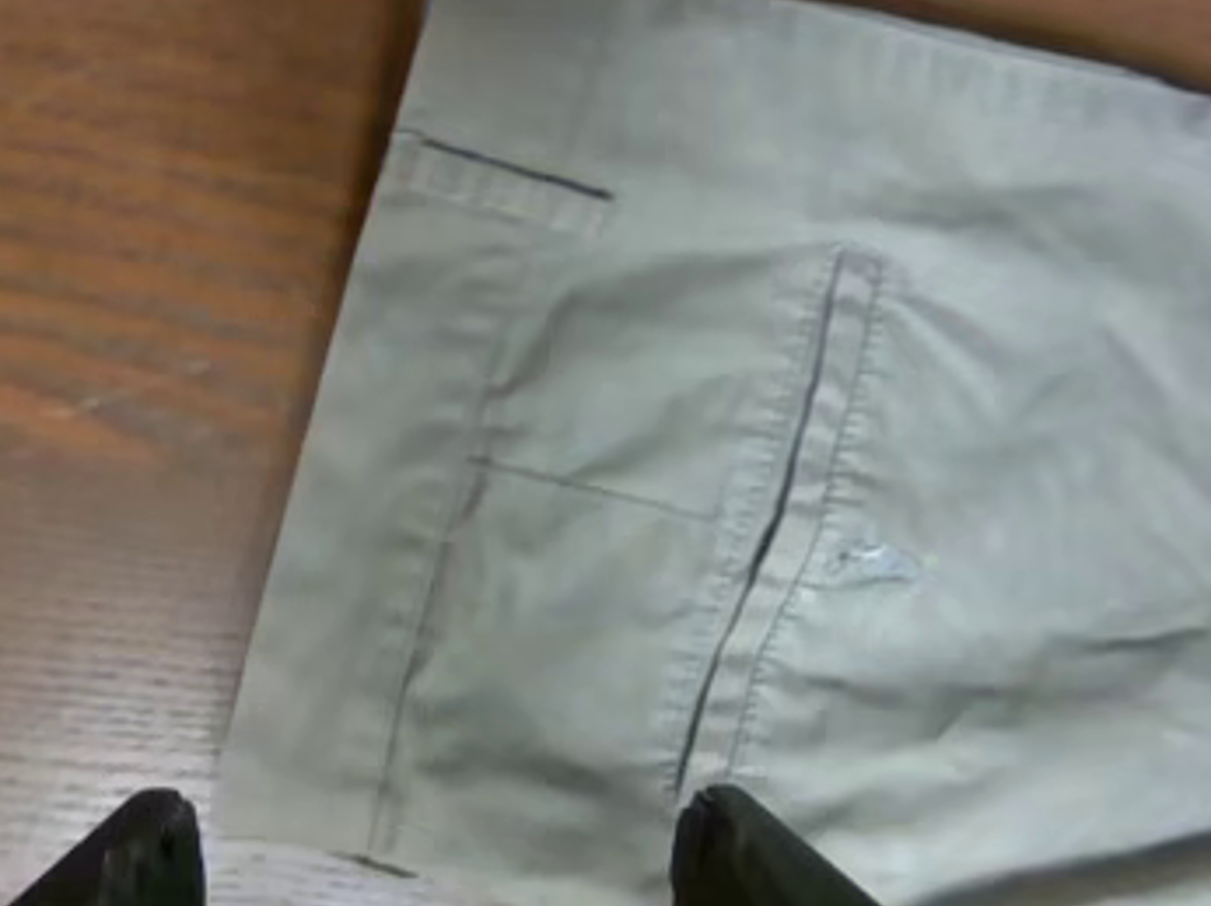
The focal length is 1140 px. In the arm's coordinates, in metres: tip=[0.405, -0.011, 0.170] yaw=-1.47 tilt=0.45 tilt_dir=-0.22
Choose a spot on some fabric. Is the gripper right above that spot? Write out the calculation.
Fabric: at (929, 449)
Spot straight below the gripper: (325, 566)
Offset right in the picture ≈ 0.154 m
Offset up in the picture ≈ 0.029 m
Picture right, in the arm's axes = (cos(yaw), sin(yaw)) = (cos(-1.47), sin(-1.47)) = (0.101, -0.995)
Picture up, in the arm's axes = (-sin(yaw), cos(yaw)) = (0.995, 0.101)
Move = offset right · picture right + offset up · picture up = 0.154 · (0.101, -0.995) + 0.029 · (0.995, 0.101) = (0.044, -0.150) m
Goal = tip + move = (0.405, -0.011) + (0.044, -0.150) = (0.449, -0.161) m
Distance to move = √(0.044² + (-0.150)²) = 0.156 m
Lined up (within 0.02 m)? 0.156 ≥ 0.02, so no
